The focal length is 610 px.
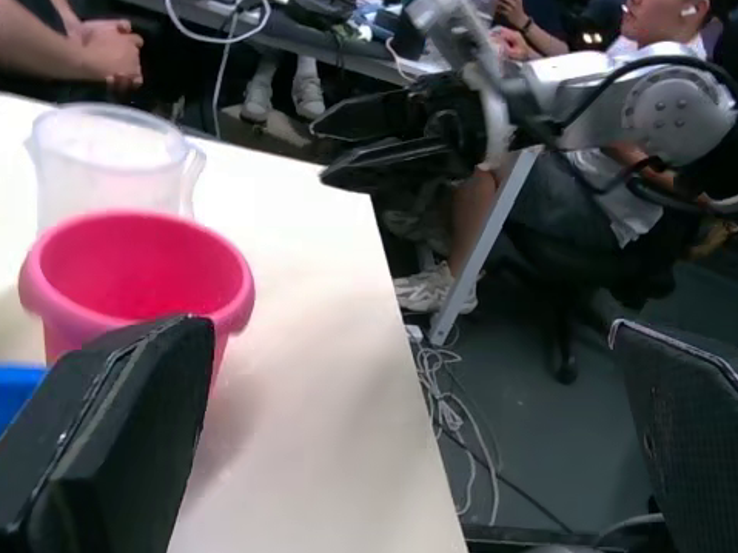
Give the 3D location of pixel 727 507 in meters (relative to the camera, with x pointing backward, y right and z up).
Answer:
(-0.066, 0.042, -0.027)

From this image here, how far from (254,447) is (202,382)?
27.4 centimetres

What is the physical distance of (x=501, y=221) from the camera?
4.333 feet

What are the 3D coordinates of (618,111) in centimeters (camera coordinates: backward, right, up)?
(-36.1, 15.1, 10.0)

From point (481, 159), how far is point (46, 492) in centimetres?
32.3

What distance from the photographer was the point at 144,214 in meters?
0.339

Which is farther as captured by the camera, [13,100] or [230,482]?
[13,100]

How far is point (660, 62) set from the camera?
1.123 feet

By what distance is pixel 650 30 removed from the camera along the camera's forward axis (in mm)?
1132

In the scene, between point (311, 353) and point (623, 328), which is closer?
point (623, 328)

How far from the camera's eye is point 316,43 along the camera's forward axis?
1.044 metres

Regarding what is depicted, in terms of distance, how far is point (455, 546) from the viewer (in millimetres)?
329

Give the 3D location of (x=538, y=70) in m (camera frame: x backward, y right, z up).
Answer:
(-0.358, 0.101, 0.122)

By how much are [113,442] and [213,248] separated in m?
0.283

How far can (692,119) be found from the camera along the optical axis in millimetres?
355

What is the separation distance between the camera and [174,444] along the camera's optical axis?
0.078 m

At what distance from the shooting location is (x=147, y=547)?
0.228 ft

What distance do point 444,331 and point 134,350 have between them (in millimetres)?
1402

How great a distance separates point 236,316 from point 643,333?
0.769 feet

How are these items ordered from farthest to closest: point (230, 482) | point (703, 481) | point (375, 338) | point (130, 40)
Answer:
point (130, 40), point (375, 338), point (230, 482), point (703, 481)

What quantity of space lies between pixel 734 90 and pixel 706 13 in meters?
0.919

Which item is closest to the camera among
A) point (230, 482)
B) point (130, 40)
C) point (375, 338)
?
point (230, 482)

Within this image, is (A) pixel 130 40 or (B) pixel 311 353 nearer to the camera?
(B) pixel 311 353
